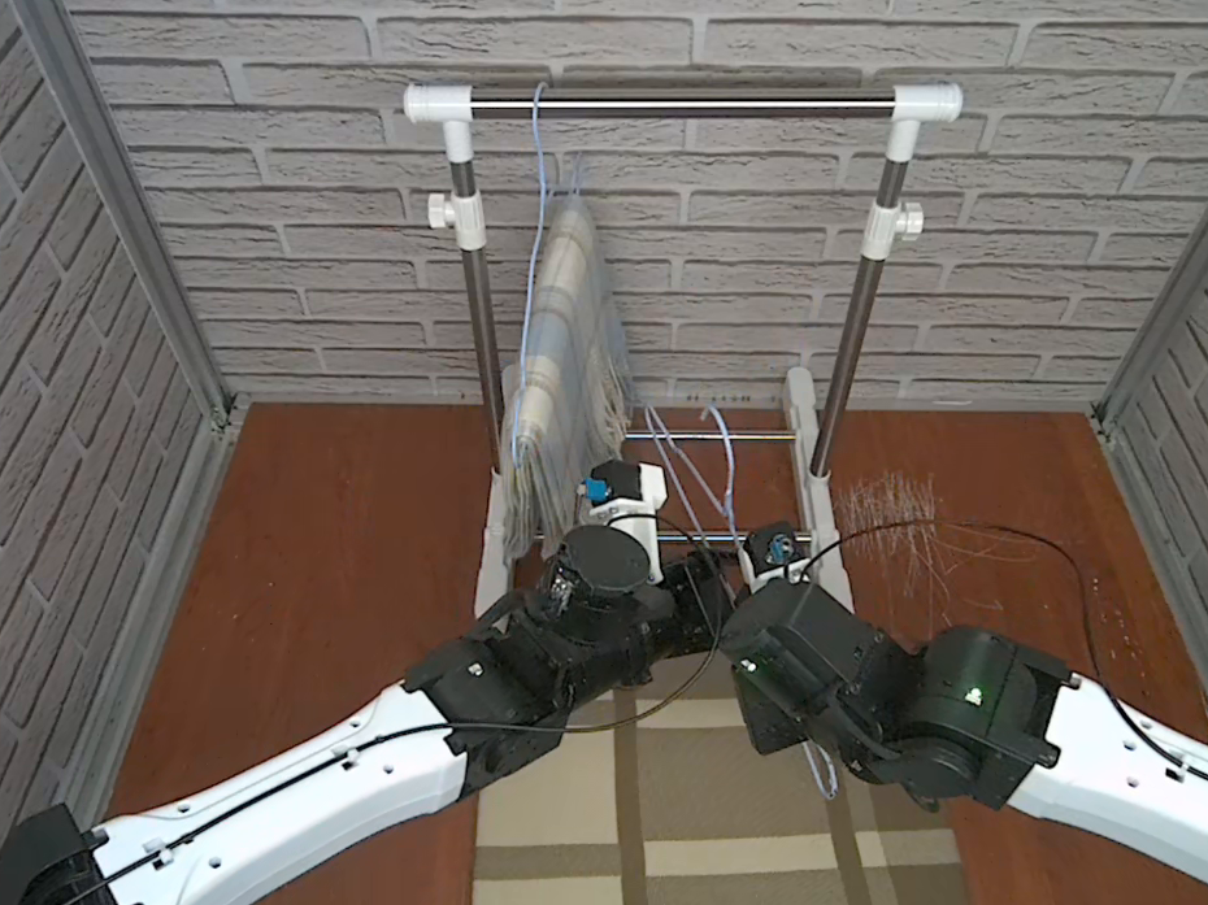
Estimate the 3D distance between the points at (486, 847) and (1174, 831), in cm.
59.5
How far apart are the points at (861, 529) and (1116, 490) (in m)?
0.344
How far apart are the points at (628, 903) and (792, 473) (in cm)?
54.4
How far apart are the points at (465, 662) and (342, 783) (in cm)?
10.5
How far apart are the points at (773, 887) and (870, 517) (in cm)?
45.7
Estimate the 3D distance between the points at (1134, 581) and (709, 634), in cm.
67.4
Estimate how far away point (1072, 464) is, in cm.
117.8
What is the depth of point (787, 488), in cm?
115.2
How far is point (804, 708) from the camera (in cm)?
52.8
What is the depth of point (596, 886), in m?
0.844
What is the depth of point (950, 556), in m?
1.087
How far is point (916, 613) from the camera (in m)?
1.040
